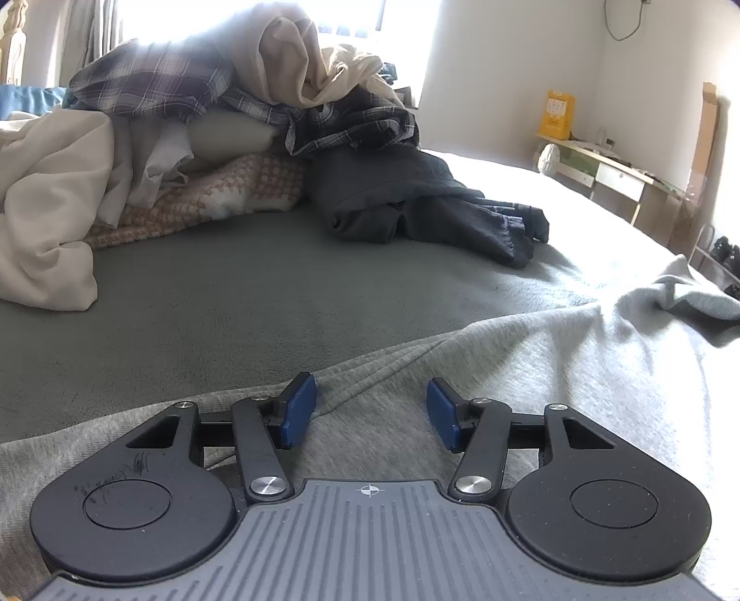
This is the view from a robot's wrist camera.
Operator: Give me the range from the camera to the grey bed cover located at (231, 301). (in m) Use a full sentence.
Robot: Looking through the camera, the grey bed cover located at (231, 301) is about 0.209 m away.
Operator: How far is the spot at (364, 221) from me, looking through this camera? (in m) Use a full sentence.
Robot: The estimated depth of the spot at (364, 221) from the camera is 0.282 m.
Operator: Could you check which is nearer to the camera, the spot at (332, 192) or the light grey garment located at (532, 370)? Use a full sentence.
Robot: Between the spot at (332, 192) and the light grey garment located at (532, 370), the one closer to the camera is the light grey garment located at (532, 370).
